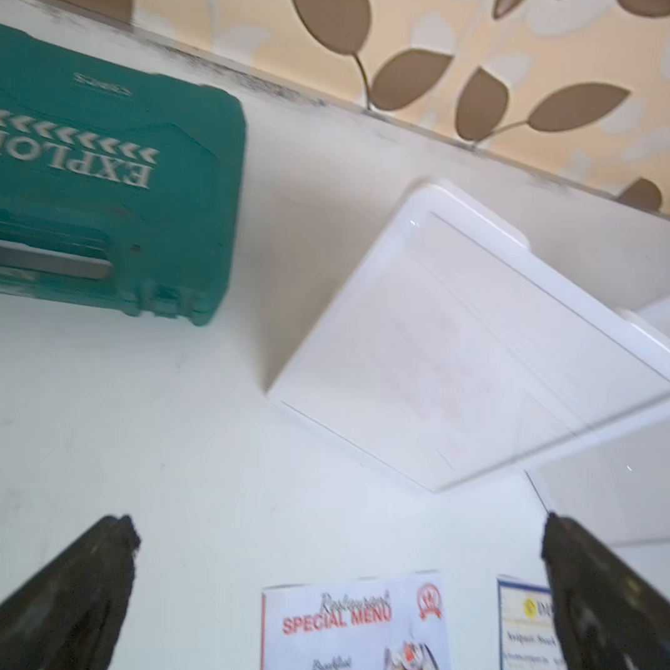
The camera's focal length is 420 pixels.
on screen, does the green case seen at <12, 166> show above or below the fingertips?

above

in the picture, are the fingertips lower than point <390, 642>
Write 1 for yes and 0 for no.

0

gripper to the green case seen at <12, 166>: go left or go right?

left

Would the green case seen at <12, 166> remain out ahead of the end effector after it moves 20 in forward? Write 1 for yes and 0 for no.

0

